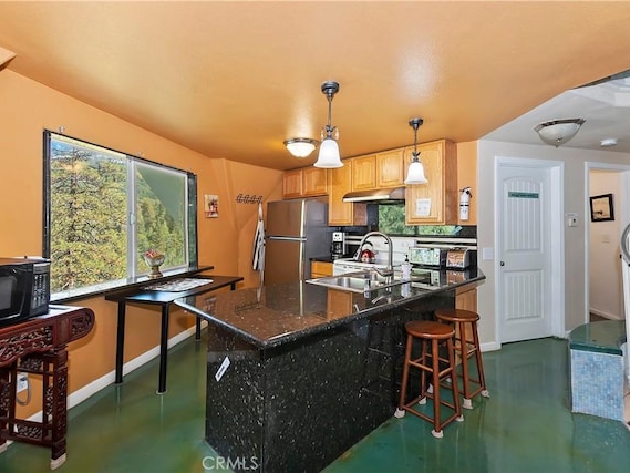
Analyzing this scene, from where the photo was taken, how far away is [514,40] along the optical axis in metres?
1.65

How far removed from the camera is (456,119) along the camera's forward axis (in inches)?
113

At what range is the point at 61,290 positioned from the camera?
8.31ft

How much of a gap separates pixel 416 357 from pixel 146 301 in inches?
85.2

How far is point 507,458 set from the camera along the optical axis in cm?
199

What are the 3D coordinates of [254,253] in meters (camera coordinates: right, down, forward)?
(-0.92, 0.25, 5.09)

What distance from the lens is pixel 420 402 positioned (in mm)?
2593

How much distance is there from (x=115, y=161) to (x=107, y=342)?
161 centimetres

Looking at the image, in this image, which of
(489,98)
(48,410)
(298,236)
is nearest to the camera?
(48,410)

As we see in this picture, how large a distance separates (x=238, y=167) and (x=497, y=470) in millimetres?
4194

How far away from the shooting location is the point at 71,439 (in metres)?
2.14

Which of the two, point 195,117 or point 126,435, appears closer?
point 126,435

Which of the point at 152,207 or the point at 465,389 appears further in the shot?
the point at 152,207

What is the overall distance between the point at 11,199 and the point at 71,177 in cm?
58

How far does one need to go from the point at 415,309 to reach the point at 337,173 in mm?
2492

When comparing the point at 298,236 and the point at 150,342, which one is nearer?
the point at 150,342

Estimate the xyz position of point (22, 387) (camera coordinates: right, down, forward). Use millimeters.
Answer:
(-1873, 965, 2163)

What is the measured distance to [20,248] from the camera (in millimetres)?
2143

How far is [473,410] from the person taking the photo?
249 centimetres

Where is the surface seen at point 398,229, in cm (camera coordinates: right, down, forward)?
(107, -9, 431)

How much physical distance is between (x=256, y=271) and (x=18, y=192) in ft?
11.1

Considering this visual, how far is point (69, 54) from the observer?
1838mm

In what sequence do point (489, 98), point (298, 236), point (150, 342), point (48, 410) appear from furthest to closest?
point (298, 236), point (150, 342), point (489, 98), point (48, 410)
